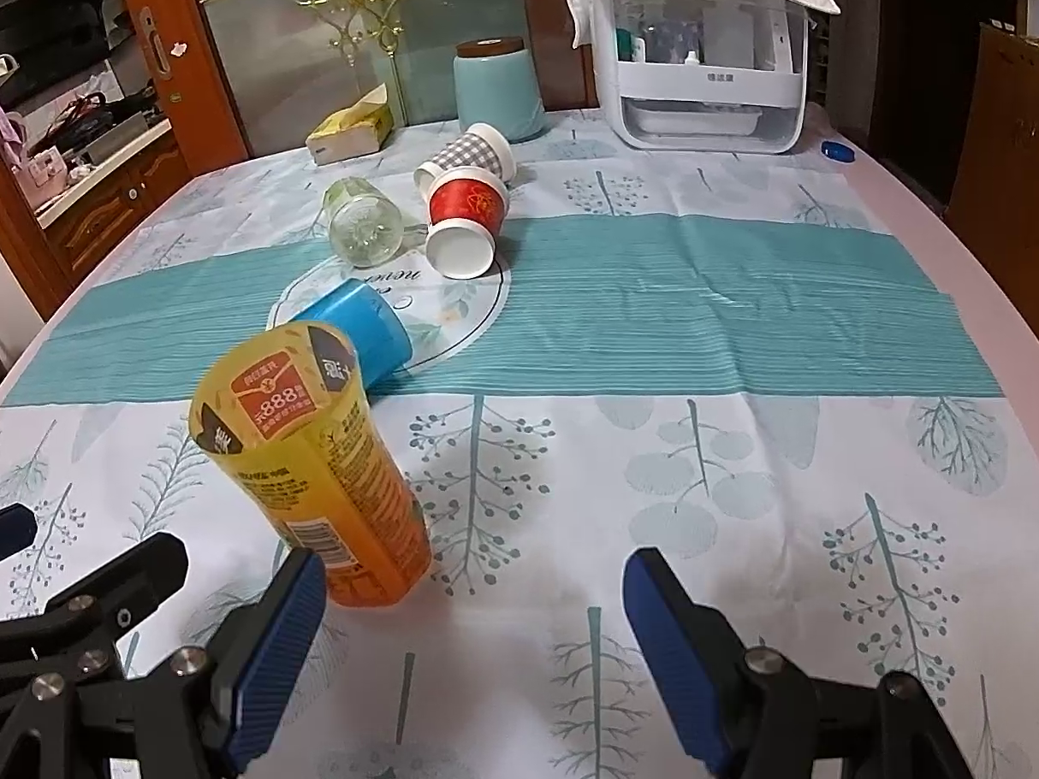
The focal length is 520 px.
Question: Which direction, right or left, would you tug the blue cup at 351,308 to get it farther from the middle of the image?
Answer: Left.

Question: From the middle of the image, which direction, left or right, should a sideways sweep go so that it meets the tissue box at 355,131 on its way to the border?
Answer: Left.

